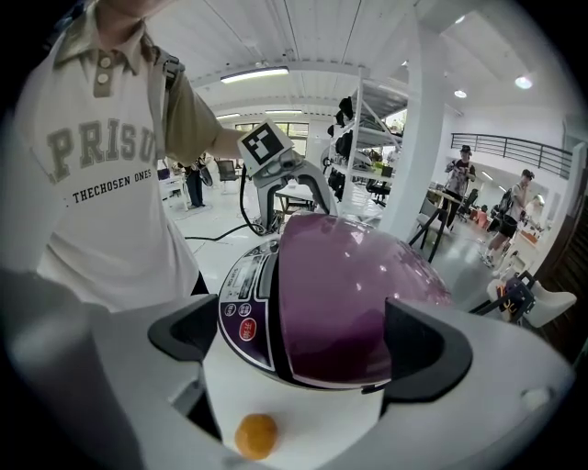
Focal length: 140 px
Now find how far the spot at 288,152 is from the spot at 395,129. I need it in inches. Digits only.
=> 63.2
How far from the camera would you say the spot at 395,129 is? I need it in inches. Digits only.
=> 41.4
Is the spot at 226,112 nearer the camera than the spot at 204,241, or is it the reverse?
=> spot at 204,241
How far from the spot at 422,203 is the spot at 226,112? I need it in inches. Digits only.
=> 234.5
Can you measure the spot at 395,220 to the spot at 204,241? I need it in inches. Digits only.
=> 97.7
